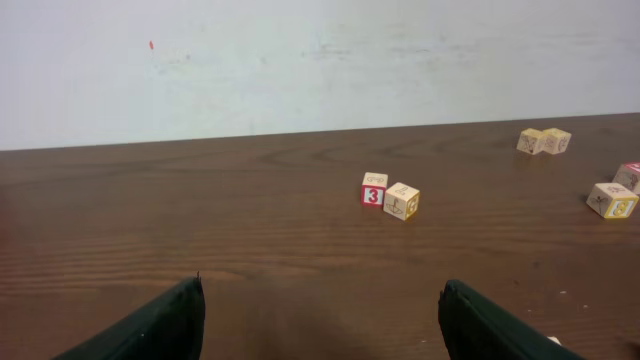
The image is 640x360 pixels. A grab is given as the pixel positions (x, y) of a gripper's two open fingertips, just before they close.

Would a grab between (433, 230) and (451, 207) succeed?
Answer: No

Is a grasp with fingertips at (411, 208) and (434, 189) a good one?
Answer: No

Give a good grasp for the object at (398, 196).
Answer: [[393, 220], [422, 202]]

